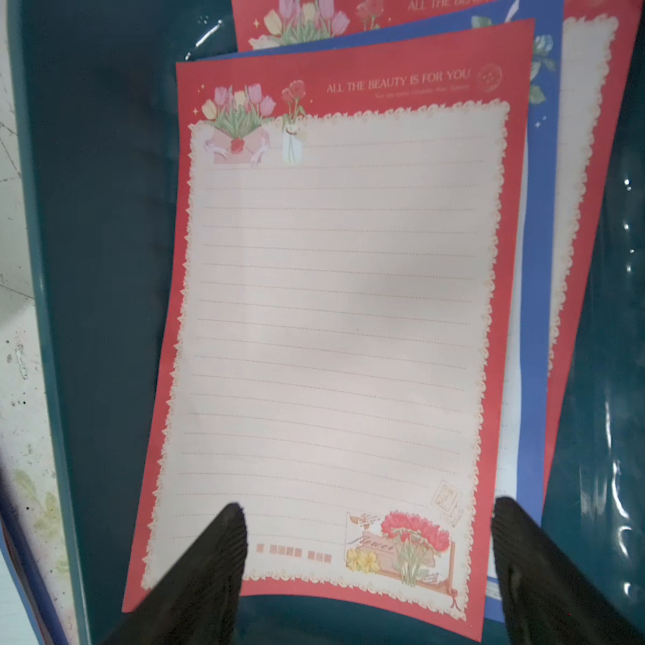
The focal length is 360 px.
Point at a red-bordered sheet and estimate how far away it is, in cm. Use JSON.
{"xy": [328, 401], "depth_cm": 17.9}
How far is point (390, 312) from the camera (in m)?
0.167
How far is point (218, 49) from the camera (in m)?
0.182
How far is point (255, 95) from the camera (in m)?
0.177
